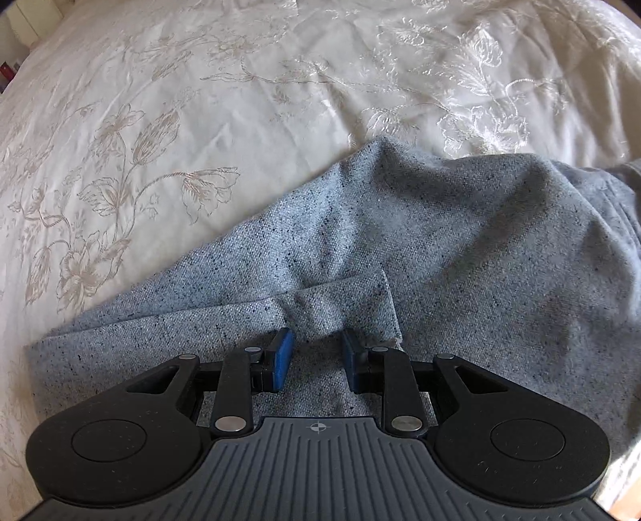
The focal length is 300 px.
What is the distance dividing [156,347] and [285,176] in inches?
5.17

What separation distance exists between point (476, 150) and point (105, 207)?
11.72 inches

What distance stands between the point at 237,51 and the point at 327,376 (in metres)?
0.31

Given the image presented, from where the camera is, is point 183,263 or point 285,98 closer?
point 183,263

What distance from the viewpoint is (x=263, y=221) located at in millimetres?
168

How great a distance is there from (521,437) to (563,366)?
0.12 metres

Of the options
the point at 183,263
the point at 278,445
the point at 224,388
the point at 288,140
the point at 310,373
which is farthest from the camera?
the point at 288,140

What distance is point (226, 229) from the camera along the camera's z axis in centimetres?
17.6

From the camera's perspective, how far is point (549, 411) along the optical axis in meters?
0.05

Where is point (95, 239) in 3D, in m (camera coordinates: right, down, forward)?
(-0.179, -0.024, 0.189)

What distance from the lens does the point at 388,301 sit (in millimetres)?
146

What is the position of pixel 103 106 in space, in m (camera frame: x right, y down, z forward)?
(-0.264, -0.199, 0.251)

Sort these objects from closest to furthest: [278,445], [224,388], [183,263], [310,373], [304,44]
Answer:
[278,445] < [224,388] < [310,373] < [183,263] < [304,44]

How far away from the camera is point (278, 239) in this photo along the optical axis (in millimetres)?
167

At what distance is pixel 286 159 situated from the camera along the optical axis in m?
0.19

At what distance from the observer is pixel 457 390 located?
0.07 m

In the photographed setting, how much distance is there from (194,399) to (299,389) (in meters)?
0.07

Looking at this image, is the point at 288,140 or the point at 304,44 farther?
the point at 304,44

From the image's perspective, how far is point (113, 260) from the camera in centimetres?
18.0

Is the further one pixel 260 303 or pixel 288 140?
pixel 288 140

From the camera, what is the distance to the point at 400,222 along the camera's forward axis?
6.41 inches

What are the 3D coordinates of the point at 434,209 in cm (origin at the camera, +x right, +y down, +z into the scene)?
(6.7, -3.5, 16.1)

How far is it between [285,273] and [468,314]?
3.97 inches
